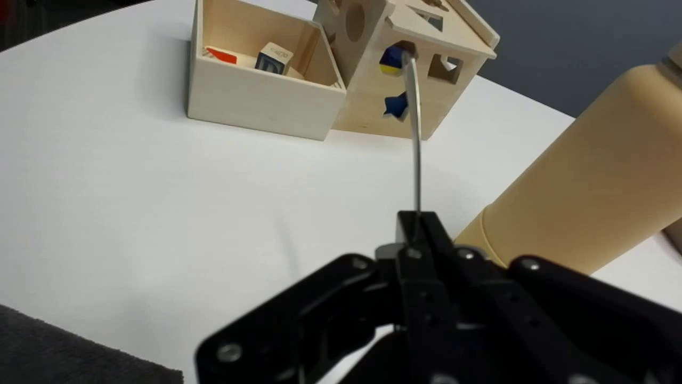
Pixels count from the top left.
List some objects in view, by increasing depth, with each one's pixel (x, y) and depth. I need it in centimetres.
1. dark gray cloth: [32, 350], 16.7 cm
2. beige bottle: [612, 181], 24.5 cm
3. wooden box: [306, 101], 35.9 cm
4. wooden box: [449, 42], 36.1 cm
5. wooden letter cube: [273, 58], 40.8 cm
6. blue star block: [396, 106], 43.2 cm

